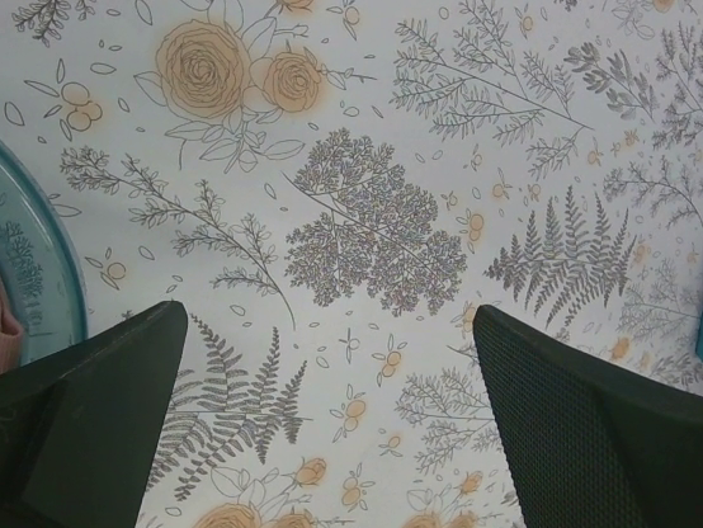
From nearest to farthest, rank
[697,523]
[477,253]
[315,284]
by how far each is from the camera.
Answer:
1. [697,523]
2. [315,284]
3. [477,253]

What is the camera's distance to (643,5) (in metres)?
0.332

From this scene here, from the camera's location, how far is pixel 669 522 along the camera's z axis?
2.68 inches

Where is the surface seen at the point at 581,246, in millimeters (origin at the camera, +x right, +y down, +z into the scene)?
(164, -12, 361)

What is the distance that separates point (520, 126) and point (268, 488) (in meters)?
0.256

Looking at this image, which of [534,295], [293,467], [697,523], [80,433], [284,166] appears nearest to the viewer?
[697,523]

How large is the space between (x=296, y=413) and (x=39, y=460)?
20.1cm

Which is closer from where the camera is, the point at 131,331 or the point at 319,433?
the point at 131,331

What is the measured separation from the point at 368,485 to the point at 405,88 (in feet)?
0.773

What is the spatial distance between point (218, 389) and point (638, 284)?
34.5cm

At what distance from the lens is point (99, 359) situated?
3.83 inches

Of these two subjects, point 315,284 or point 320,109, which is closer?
point 320,109

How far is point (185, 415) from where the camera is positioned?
23.8cm

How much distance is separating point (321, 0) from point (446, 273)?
163 mm

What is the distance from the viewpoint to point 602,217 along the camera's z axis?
36.5 cm

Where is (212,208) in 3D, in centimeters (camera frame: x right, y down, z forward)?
(-6.2, -2.5, 22.0)

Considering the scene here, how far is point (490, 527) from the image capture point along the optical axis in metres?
0.389

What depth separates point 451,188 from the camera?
0.941 feet

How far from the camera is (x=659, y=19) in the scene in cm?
34.3

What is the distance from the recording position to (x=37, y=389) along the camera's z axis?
0.264 ft

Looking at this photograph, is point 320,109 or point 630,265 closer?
point 320,109

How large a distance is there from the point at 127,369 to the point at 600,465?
0.095 m

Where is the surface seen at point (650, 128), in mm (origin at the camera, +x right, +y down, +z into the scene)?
(218, -99, 368)
